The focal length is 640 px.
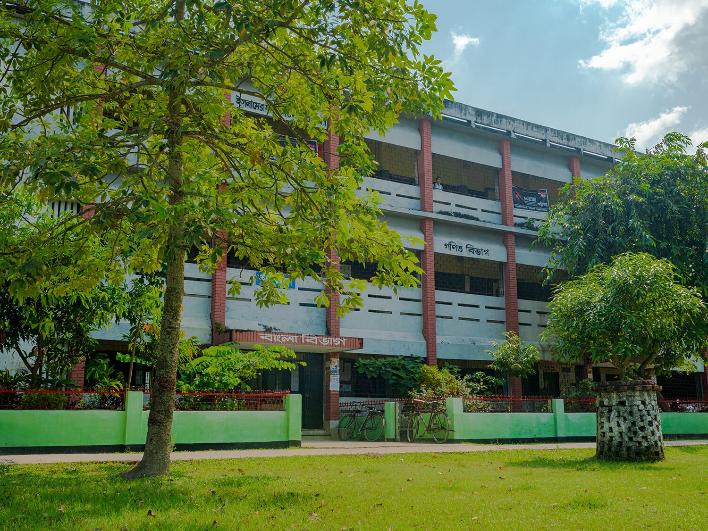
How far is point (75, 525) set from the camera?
539 centimetres

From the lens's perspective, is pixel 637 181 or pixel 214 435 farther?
pixel 637 181

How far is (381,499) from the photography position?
713 cm

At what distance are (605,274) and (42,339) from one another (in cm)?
1153

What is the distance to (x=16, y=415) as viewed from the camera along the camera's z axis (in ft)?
37.9

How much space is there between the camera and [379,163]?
2475 cm

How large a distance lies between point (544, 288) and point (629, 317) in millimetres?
16530

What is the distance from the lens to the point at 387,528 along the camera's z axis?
569 centimetres

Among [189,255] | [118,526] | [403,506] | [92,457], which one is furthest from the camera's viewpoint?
[189,255]

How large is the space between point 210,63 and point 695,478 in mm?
8559

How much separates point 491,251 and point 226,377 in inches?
544

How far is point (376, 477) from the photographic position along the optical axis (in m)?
9.20

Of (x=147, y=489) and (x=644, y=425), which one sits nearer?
(x=147, y=489)

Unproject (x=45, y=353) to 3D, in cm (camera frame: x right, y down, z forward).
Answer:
(-670, 192, 1395)

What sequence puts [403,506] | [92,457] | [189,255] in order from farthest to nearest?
1. [189,255]
2. [92,457]
3. [403,506]

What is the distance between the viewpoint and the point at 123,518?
5.75 m

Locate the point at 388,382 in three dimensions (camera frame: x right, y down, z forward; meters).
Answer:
(1.21, 4.14, 22.67)

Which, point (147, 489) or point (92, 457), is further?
point (92, 457)

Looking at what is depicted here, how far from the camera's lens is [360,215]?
884 centimetres

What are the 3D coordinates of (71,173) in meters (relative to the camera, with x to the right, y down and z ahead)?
(-3.17, -1.03, 7.21)

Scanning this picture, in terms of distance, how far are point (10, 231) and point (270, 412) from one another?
7.20 m

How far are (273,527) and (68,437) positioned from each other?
796 cm

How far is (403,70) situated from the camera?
28.6 ft
